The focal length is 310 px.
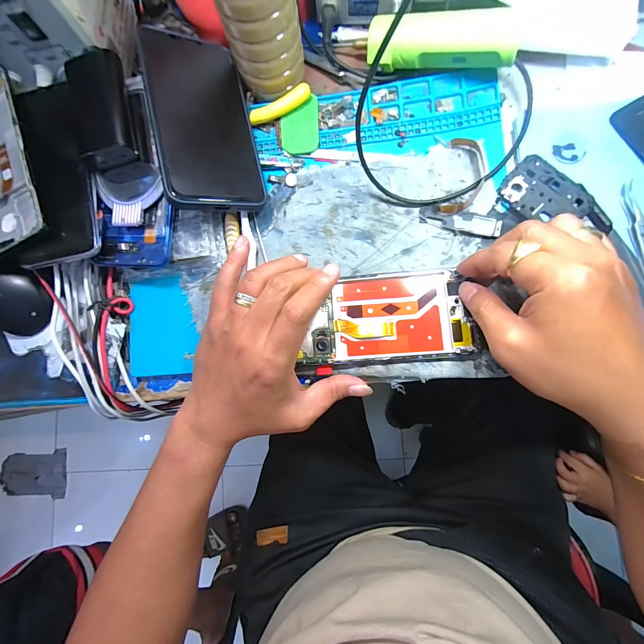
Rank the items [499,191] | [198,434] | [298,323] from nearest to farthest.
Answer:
[298,323]
[198,434]
[499,191]

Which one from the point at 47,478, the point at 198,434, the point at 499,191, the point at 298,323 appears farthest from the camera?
the point at 47,478

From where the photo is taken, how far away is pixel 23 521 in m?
1.149

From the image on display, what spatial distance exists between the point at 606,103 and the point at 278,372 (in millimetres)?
356

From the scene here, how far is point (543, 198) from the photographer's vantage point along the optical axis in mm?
257

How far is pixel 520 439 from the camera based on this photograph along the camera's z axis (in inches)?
18.66

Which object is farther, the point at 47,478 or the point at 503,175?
the point at 47,478

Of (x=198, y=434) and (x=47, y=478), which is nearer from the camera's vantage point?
(x=198, y=434)

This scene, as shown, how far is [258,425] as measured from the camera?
0.782ft

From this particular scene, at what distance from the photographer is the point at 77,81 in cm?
26.2

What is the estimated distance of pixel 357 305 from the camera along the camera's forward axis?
0.880ft

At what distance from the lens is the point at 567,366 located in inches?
6.99

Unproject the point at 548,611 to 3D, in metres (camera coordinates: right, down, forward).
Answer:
(0.224, 0.286, 0.307)

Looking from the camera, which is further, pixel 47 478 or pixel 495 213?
pixel 47 478

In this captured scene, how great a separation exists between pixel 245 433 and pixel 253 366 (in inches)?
2.54

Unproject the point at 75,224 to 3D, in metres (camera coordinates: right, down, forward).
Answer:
(-0.220, -0.087, 0.278)

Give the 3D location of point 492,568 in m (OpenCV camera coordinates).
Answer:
(0.182, 0.263, 0.332)

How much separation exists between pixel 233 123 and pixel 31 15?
0.551ft

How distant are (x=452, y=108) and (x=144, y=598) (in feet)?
1.572

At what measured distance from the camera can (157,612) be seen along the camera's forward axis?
0.244 metres

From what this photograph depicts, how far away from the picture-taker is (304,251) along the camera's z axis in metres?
0.283

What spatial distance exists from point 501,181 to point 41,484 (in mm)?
1613

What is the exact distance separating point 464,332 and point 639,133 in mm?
218
